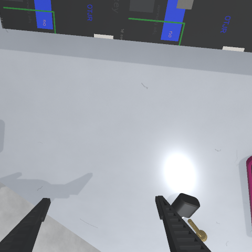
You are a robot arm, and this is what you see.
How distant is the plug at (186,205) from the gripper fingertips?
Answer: approximately 13.7 cm
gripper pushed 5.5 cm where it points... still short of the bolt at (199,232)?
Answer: yes
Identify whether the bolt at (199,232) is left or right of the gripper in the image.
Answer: right
